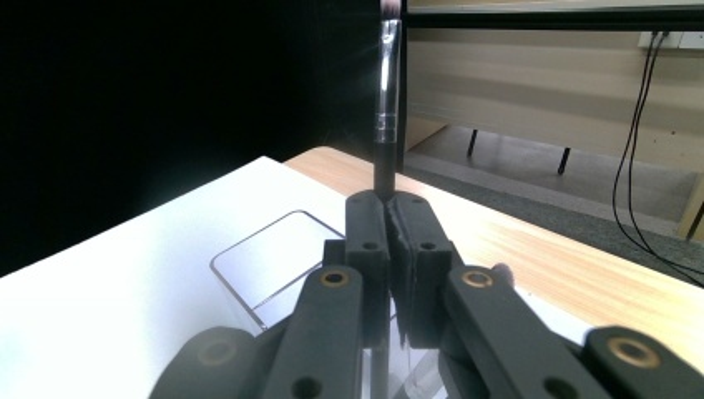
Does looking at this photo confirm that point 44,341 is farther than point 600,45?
No

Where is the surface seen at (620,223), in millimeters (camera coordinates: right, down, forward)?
(941, 87, 1254)

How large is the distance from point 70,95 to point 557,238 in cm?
72.8

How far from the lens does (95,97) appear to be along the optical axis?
0.61m

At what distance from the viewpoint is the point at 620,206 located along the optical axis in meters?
1.32

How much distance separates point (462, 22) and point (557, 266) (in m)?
0.79

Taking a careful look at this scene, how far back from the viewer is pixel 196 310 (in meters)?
0.29

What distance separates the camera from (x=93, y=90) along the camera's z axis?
60.5cm

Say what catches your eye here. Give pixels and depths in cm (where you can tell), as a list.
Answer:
- organiser (251, 253): 18.8 cm
- brush (386, 100)

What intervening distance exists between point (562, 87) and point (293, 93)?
34.52 inches

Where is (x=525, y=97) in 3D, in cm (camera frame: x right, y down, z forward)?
(60.7, -35.4, 125.3)

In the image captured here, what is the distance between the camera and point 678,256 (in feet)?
3.66

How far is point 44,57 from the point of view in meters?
0.55

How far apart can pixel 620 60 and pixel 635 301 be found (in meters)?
1.05

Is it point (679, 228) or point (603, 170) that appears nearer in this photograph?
point (679, 228)

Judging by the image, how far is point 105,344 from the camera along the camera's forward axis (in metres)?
0.28

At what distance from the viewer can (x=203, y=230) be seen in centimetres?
38.6

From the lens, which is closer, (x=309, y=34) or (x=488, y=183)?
(x=309, y=34)
